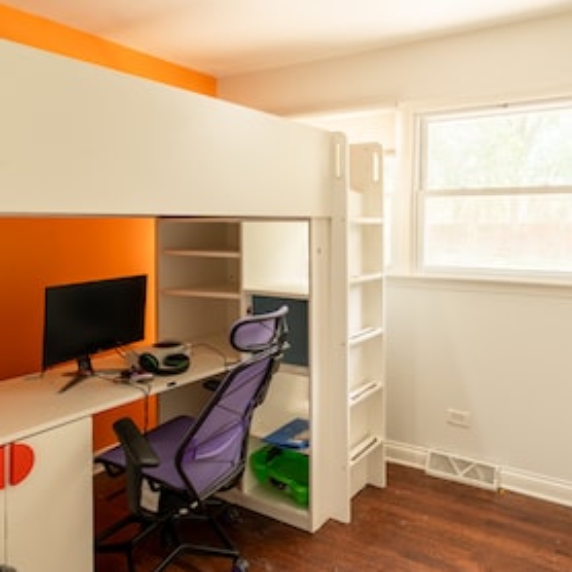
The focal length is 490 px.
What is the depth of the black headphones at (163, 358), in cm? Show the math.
Edges: (136, 361), (191, 359)
Actual span ~ 26.5 cm
Span in the image = sqrt((191 - 136)**2 + (361 - 359)**2) = 55 px
Distance = focal length * actual span / span in the image = 490 * 26.5 / 55 = 236.1 cm
